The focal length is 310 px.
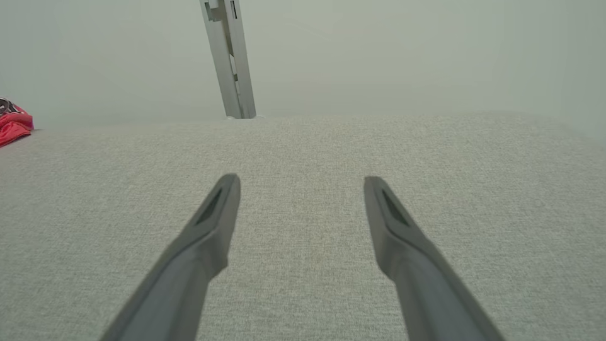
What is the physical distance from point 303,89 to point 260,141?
0.38m

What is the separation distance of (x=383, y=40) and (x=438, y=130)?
354 millimetres

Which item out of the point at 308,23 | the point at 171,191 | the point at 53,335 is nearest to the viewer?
the point at 53,335

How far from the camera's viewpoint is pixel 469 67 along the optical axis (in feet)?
2.26

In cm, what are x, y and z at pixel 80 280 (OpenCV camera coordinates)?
(-16.9, 8.3, 22.7)

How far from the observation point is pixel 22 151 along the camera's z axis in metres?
0.41

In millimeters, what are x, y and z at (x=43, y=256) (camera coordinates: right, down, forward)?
(-216, 72, 246)

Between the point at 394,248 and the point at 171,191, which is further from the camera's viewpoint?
the point at 171,191

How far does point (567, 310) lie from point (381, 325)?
4.61 inches

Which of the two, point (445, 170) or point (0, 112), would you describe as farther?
point (0, 112)

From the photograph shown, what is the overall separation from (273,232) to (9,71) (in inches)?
35.60

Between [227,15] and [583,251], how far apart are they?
2.218ft

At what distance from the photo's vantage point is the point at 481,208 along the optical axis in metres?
0.27

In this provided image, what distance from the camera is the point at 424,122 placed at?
41.1 cm

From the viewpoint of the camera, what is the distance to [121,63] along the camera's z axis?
0.70 m

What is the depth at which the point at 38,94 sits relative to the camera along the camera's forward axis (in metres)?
0.75

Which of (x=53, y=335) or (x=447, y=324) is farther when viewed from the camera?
(x=53, y=335)

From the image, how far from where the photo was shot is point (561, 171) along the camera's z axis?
31.3 centimetres

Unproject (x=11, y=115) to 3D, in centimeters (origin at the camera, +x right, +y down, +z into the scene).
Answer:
(-47.7, -9.0, 46.9)

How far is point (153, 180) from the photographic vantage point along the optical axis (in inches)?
12.61

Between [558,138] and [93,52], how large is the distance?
2.918 ft

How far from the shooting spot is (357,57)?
0.68 m

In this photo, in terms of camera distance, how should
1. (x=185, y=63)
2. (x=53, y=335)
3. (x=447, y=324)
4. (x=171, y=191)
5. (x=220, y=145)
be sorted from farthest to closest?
1. (x=185, y=63)
2. (x=220, y=145)
3. (x=171, y=191)
4. (x=53, y=335)
5. (x=447, y=324)
